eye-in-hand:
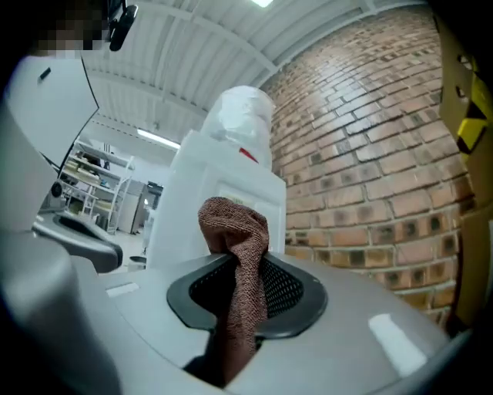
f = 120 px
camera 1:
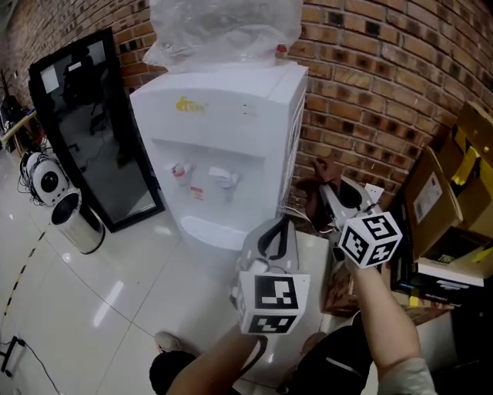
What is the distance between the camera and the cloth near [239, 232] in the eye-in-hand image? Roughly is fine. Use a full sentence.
The cloth near [239, 232] in the eye-in-hand image lies at roughly 10 cm from the camera.
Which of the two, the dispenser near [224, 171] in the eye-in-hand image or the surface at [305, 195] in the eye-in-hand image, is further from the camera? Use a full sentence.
Between the surface at [305, 195] in the eye-in-hand image and the dispenser near [224, 171] in the eye-in-hand image, the one that lies farther from the camera is the surface at [305, 195] in the eye-in-hand image.
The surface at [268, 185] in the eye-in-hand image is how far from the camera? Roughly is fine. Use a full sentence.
The camera sees the surface at [268, 185] in the eye-in-hand image at a depth of 28 cm.
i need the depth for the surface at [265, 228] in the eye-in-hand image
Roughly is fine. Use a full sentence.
The surface at [265, 228] in the eye-in-hand image is at a depth of 10 cm.
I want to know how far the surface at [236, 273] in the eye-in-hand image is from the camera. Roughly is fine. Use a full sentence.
The surface at [236, 273] in the eye-in-hand image has a depth from the camera of 9 cm.
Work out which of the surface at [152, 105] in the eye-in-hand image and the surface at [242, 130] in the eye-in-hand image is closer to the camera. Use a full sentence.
Of the surface at [152, 105] in the eye-in-hand image and the surface at [242, 130] in the eye-in-hand image, the shallower in depth is the surface at [242, 130] in the eye-in-hand image.
